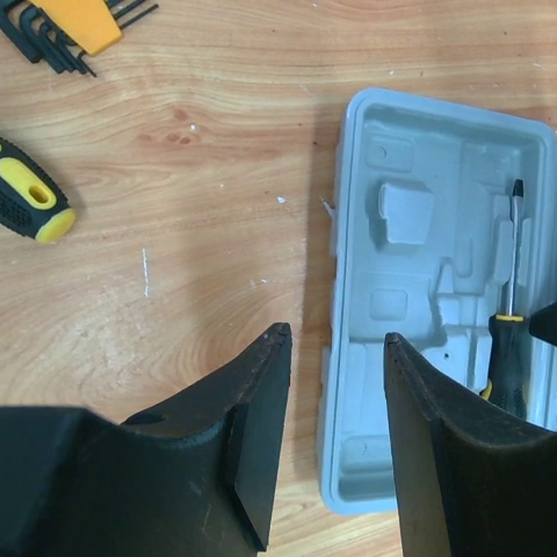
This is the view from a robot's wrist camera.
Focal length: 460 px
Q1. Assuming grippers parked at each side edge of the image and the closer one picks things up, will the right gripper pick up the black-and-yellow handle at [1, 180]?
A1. no

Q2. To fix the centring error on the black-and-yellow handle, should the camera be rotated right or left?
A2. left

